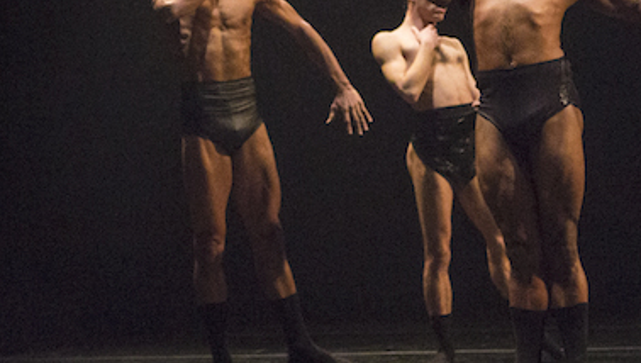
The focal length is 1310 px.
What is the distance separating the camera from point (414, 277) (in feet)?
24.5

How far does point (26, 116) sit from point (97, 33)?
64 centimetres

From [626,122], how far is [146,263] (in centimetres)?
292

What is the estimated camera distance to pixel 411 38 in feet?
17.5

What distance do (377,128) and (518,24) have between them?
3355 mm

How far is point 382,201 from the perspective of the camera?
7.47 m

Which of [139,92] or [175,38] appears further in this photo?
[139,92]

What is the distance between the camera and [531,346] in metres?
4.23

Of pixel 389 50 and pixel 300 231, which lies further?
pixel 300 231

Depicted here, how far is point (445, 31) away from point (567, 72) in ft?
11.1

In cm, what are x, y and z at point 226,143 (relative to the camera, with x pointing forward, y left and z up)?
(510, 36, 15)

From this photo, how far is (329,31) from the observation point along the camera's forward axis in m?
7.44

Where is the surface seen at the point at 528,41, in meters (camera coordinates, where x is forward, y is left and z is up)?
(4.13, -0.66, 0.44)

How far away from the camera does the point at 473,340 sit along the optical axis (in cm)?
628

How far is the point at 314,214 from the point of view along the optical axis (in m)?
7.56

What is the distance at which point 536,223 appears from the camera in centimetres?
416

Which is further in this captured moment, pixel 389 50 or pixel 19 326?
pixel 19 326

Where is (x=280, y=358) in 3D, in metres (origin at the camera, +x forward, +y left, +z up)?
(5.99, 0.18, -0.80)

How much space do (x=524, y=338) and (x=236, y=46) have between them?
1721mm

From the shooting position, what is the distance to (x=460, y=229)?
7416mm

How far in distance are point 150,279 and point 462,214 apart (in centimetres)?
190
